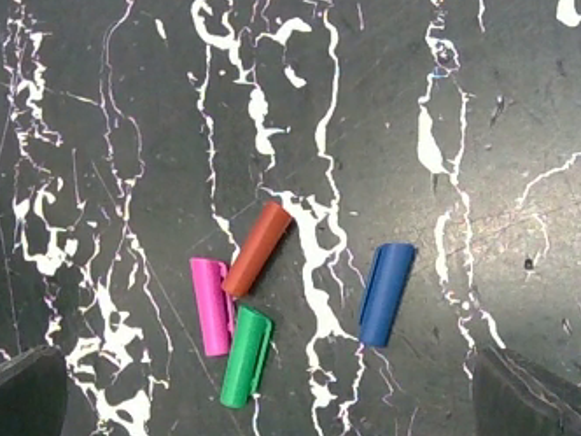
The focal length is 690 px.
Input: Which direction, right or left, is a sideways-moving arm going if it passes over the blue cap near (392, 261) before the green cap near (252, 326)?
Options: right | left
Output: left
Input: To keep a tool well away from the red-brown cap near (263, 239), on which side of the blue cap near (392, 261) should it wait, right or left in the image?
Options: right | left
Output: right
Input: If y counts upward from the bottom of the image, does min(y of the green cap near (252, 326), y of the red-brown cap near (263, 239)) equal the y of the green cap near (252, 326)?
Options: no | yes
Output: yes
